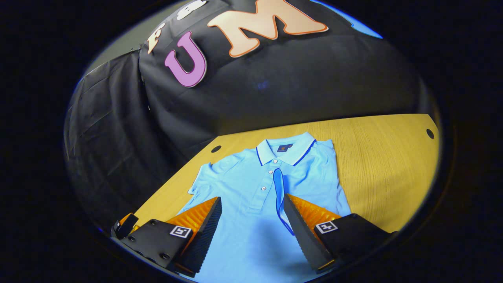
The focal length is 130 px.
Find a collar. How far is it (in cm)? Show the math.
Pixel: (303, 140)
Endpoints: (257, 156), (310, 147)
Apparent span = √((310 − 257)² + (156 − 147)²) = 54 px
Real span ≈ 14.8 cm
Depth = focal length × real span ÷ apparent span = 130 × 14.8 ÷ 54 = 35.6 cm
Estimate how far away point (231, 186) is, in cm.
29.7
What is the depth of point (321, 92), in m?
0.317
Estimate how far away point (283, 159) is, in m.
0.304
